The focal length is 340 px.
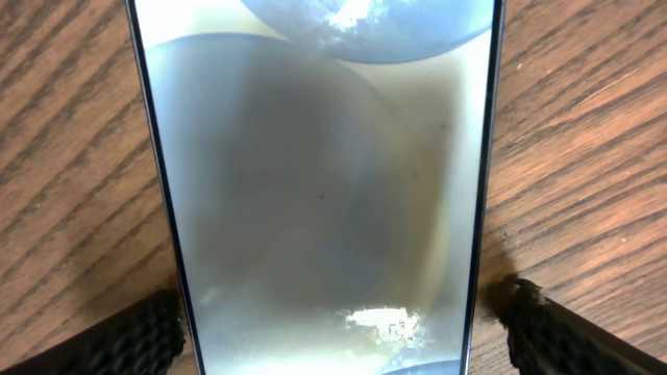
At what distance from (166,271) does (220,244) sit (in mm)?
19

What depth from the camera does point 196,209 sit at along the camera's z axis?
8.7cm

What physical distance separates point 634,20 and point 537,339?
78 mm

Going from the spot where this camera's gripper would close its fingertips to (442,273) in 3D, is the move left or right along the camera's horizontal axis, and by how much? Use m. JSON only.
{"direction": "right", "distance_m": 0.031}

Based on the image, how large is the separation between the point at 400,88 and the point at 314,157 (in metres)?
0.026

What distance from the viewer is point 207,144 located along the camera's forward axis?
0.082 m

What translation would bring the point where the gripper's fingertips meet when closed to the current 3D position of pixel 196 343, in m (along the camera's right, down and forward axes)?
(-0.040, 0.012, 0.004)

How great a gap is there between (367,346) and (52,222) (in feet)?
0.306

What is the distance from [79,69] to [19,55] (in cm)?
1.3

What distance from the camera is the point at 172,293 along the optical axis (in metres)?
0.090

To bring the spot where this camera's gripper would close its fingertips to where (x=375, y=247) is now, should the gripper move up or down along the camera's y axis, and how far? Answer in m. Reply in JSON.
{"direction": "up", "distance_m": 0.018}

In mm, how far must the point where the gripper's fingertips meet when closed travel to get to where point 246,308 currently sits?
24

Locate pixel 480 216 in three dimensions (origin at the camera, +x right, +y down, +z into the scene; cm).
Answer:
(3.9, 0.7, 9.0)

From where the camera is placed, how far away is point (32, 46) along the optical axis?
7.6 cm

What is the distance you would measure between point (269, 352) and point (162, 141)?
6.7 cm

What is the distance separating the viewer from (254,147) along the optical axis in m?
0.082

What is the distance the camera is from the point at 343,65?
77 millimetres

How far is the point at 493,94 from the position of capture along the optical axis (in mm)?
80

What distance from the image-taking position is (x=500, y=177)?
0.087m

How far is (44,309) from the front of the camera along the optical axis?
0.097 metres

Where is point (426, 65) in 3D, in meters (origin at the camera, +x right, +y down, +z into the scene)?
(0.021, -0.028, 0.077)

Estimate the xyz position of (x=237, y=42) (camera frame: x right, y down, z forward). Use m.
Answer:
(-0.022, -0.032, 0.075)
